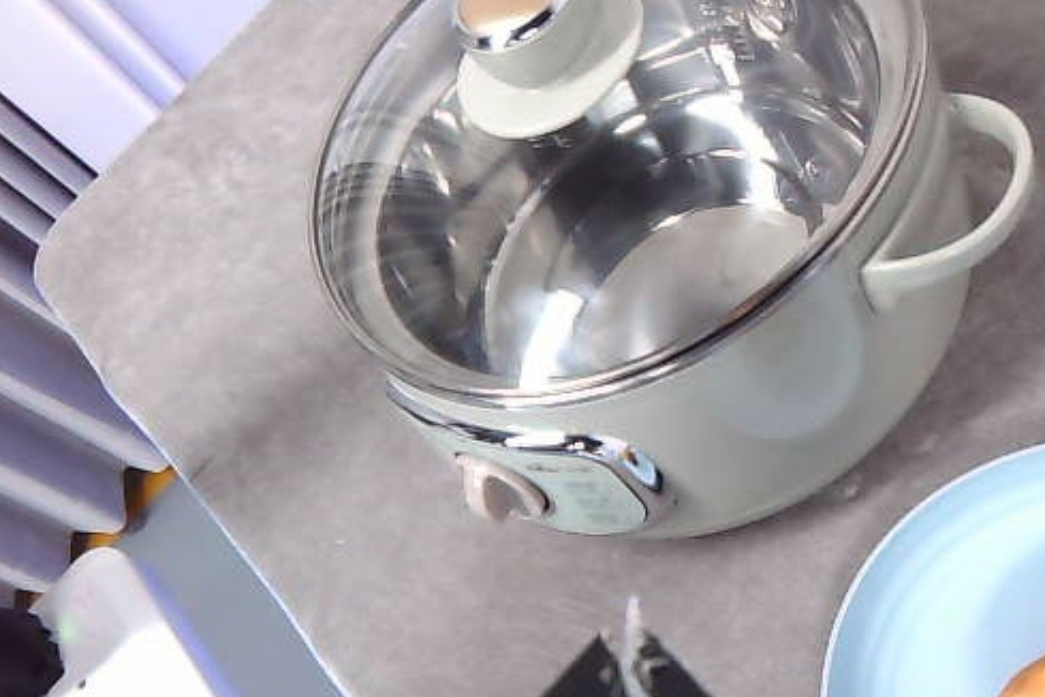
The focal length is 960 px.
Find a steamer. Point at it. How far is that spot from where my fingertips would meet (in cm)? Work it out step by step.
Where the fingertips would meet: pixel (625, 655), depth ≈ 13.4 cm
Steamer: pixel (778, 390), depth ≈ 32.6 cm
Forward = object depth − fingertip depth = 32.6 − 13.4 = 19.2 cm
Right of the fingertips ≈ 5.2 cm
Down from the fingertips ≈ -5.3 cm
Straight-line distance = √(forward² + right² + down²) = √(19.2² + 5.2² + (-5.3)²) = 20.6 cm
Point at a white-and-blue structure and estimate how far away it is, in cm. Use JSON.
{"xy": [159, 665], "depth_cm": 53.8}
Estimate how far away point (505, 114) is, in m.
0.32
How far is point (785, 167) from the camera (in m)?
0.44
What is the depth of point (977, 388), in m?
0.40
